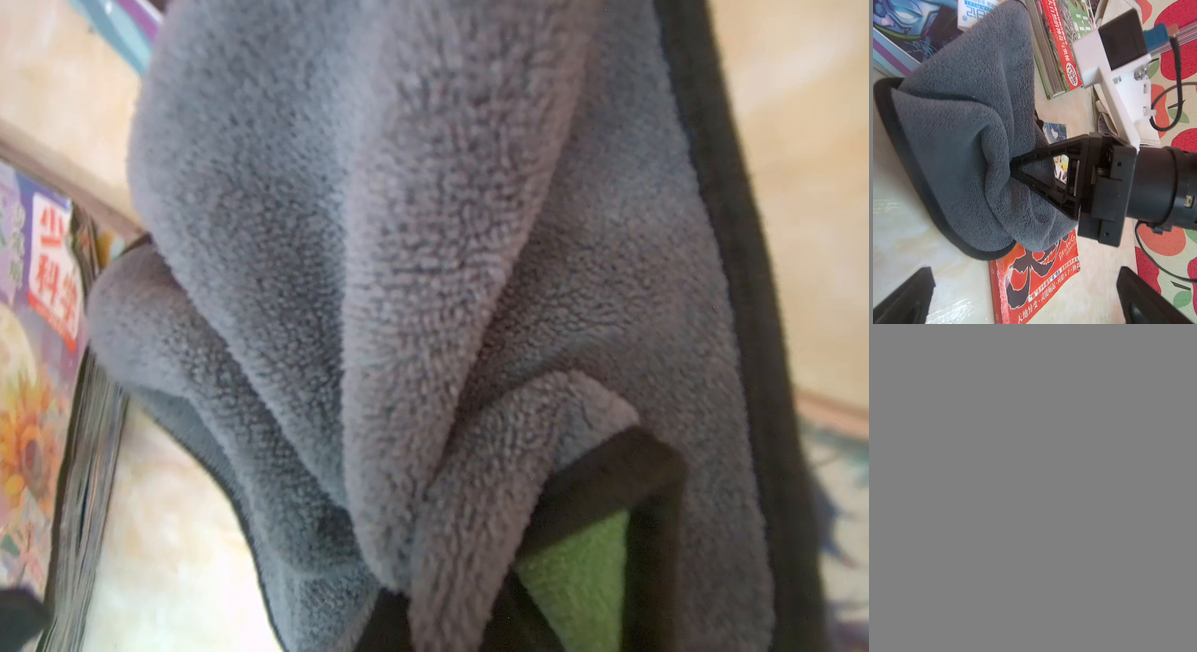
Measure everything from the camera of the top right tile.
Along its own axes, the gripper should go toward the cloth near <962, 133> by 4.3 cm left and 4.8 cm up.
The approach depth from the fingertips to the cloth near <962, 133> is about 6.4 cm.
